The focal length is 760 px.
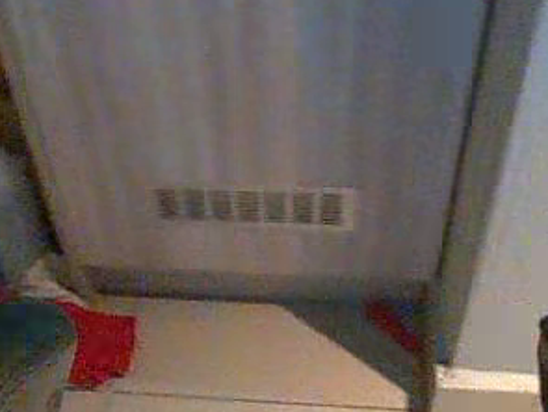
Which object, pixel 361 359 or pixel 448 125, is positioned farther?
pixel 361 359

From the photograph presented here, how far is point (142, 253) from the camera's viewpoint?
1016mm

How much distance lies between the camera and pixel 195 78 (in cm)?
84.5

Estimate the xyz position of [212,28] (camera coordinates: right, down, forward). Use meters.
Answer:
(-0.065, -0.184, 0.807)

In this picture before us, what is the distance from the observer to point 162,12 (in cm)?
79.9

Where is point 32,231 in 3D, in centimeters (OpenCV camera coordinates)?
(-33.3, 3.5, 102.9)

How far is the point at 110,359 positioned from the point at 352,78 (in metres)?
0.493

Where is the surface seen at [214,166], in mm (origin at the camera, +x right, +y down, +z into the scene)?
(-72, -47, 914)

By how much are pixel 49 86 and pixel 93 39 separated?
0.084 m

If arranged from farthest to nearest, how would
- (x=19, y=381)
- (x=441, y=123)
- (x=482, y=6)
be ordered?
(x=441, y=123) → (x=482, y=6) → (x=19, y=381)

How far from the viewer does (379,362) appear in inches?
39.79

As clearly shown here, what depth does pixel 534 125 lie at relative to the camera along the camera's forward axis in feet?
2.212

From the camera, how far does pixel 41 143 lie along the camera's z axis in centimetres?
90.8

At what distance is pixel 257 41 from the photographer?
31.97 inches

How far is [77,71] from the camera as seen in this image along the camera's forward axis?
84.8 cm

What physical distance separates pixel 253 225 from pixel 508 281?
0.326m

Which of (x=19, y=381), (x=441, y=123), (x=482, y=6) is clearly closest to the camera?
(x=19, y=381)

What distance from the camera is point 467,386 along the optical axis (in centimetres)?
88.3

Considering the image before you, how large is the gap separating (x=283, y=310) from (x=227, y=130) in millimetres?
318

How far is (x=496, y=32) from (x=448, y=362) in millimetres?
383

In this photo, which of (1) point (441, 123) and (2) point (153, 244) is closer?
(1) point (441, 123)

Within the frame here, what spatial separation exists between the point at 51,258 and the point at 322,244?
0.387 metres
